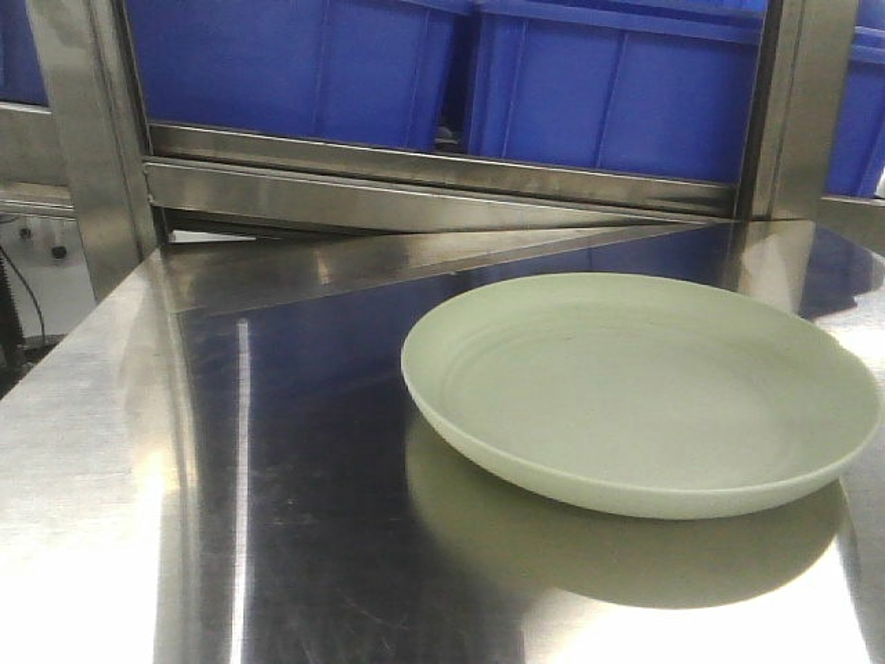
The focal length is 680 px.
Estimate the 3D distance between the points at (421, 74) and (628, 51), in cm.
21.3
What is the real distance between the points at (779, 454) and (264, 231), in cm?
54.8
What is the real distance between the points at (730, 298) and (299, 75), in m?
0.501
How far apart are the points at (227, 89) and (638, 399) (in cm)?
55.5
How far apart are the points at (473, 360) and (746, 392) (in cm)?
14.7
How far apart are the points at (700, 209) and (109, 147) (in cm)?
56.9
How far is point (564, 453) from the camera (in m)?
0.309
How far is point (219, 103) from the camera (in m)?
0.705
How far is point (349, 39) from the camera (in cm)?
70.2
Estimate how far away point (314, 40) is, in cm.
69.4
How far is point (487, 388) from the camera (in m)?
0.367
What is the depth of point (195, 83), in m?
0.691
